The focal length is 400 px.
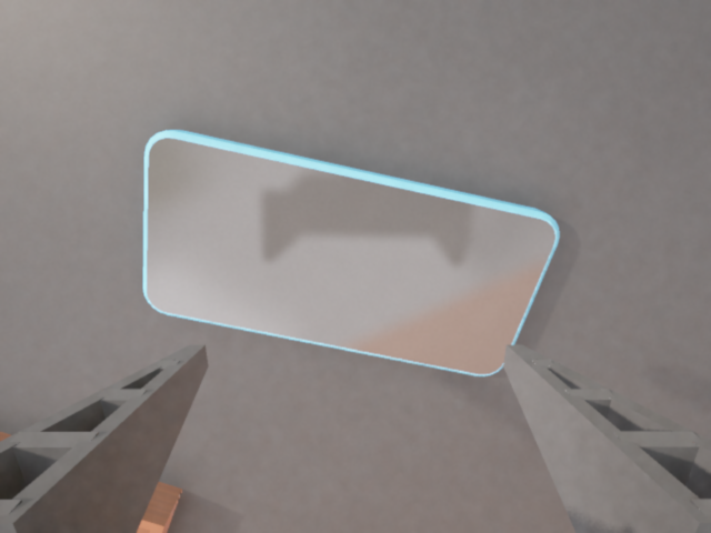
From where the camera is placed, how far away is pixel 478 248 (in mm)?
139

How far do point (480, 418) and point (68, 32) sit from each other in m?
0.21

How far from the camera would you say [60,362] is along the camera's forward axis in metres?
0.17

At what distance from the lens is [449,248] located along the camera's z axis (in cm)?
13.9

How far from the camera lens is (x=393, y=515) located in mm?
202

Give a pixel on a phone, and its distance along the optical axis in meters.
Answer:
[338,254], 0.141 meters

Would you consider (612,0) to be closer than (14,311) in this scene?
Yes

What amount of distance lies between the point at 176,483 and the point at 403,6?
8.92 inches

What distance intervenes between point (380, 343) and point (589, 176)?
9.4cm

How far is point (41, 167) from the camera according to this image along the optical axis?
0.463ft

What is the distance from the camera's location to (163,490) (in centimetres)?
19.6

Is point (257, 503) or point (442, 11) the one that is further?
point (257, 503)

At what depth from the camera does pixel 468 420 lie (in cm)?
17.8

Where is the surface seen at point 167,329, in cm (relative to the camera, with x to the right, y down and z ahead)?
(-7.8, 2.6, 16.5)

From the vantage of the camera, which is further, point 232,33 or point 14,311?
point 14,311

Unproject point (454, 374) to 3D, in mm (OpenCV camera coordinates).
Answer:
(42, 46, 169)

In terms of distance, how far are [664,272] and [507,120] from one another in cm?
8.4

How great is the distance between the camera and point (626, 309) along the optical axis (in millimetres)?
155
